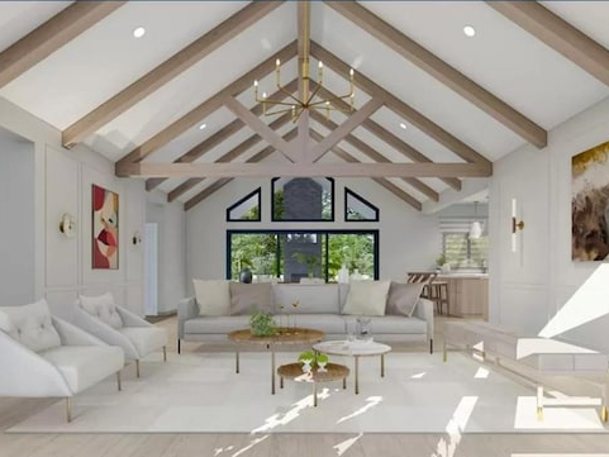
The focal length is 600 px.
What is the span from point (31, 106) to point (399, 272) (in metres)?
9.04

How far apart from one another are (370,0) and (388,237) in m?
7.80

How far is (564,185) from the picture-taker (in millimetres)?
6531

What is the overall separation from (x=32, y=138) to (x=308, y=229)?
25.4 feet

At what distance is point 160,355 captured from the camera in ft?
21.2

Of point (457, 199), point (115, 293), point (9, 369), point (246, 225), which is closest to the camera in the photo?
point (9, 369)

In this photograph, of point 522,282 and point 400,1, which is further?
point 522,282

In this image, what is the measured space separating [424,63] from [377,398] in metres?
3.74

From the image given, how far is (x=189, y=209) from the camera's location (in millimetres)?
13330

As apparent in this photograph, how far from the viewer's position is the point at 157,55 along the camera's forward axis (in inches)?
250

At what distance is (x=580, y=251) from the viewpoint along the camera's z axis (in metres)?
6.03

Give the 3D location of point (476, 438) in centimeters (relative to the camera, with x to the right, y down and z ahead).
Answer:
(95, 116, 333)

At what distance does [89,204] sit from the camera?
7778mm

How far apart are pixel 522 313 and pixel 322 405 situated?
4396 millimetres

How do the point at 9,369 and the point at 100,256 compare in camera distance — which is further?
the point at 100,256

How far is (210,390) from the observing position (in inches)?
181

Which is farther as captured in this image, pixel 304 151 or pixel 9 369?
pixel 304 151

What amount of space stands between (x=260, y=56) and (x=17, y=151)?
3181mm

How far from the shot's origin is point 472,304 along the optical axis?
11.3 metres

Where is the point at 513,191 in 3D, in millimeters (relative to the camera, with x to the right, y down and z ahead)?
(2752, -484, 7948)

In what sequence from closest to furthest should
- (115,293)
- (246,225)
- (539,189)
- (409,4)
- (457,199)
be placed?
(409,4)
(539,189)
(115,293)
(457,199)
(246,225)

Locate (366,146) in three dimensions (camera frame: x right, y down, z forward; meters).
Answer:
(1.14, -1.51, 11.05)

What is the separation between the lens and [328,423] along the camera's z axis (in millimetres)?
3641
